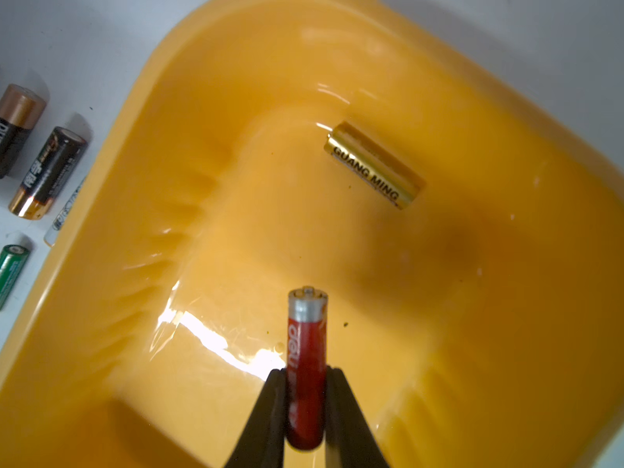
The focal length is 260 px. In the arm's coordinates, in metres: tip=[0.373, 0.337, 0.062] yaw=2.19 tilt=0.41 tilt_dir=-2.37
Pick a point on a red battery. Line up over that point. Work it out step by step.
Red battery: pixel (306, 348)
Where the gripper would land: (302, 382)
Gap right in the image ~ 0.002 m
Gap up in the image ~ 0.017 m
Image right, in the arm's axes = (cos(yaw), sin(yaw)) = (cos(2.19), sin(2.19)) = (-0.580, 0.814)
Image up, in the arm's axes = (-sin(yaw), cos(yaw)) = (-0.814, -0.580)
Move = gap right * image right + gap up * image up = 0.002 * (-0.580, 0.814) + 0.017 * (-0.814, -0.580) = (-0.015, -0.008) m
Target = tip + move = (0.373, 0.337) + (-0.015, -0.008) = (0.358, 0.329) m
Length of the move = sqrt((-0.015)**2 + (-0.008)**2) = 0.017 m
Already lined up (within 0.02 m)? 0.017 < 0.02, so yes
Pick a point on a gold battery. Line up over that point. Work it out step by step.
Gold battery: pixel (373, 164)
Where the gripper would land: (302, 382)
Gap right in the image ~ 0.030 m
Gap up in the image ~ 0.078 m
Image right, in the arm's axes = (cos(yaw), sin(yaw)) = (cos(2.19), sin(2.19)) = (-0.580, 0.814)
Image up, in the arm's axes = (-sin(yaw), cos(yaw)) = (-0.814, -0.580)
Move = gap right * image right + gap up * image up = 0.030 * (-0.580, 0.814) + 0.078 * (-0.814, -0.580) = (-0.081, -0.021) m
Target = tip + move = (0.373, 0.337) + (-0.081, -0.021) = (0.292, 0.316) m
Length of the move = sqrt((-0.081)**2 + (-0.021)**2) = 0.084 m
Already lined up (within 0.02 m)? 0.084 >= 0.02, so no
